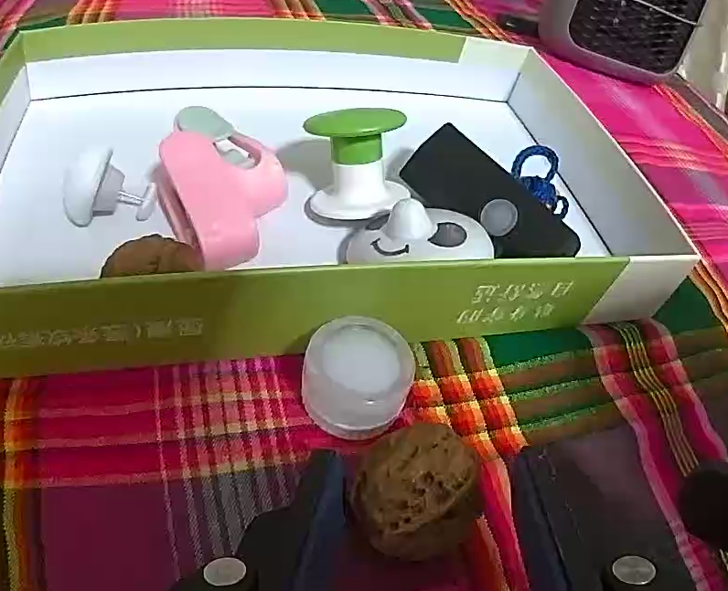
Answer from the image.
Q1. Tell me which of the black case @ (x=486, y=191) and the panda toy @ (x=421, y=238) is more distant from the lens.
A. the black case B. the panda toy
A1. A.

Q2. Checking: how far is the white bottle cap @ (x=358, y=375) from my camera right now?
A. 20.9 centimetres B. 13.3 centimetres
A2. B.

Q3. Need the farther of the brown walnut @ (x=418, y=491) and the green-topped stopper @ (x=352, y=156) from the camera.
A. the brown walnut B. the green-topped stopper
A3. B.

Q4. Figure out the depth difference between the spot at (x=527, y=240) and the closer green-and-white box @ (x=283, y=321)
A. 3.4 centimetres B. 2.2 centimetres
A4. A.

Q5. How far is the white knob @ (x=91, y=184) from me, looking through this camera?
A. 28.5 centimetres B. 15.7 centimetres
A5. B.

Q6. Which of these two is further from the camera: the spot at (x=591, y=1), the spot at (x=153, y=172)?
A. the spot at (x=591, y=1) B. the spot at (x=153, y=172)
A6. A.

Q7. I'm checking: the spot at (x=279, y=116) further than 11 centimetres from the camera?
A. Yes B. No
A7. A.

